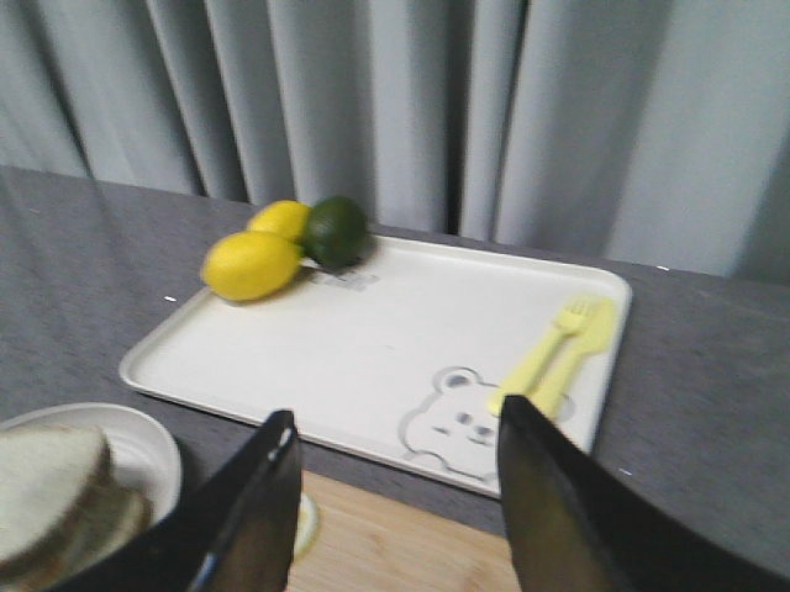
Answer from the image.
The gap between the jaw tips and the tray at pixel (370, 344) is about 400 millimetres.
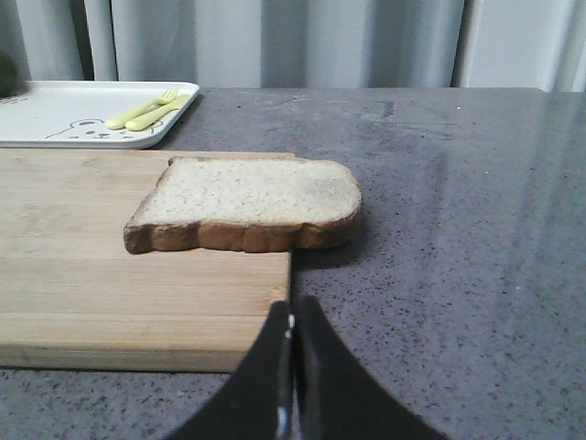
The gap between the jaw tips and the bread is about 169 millimetres.
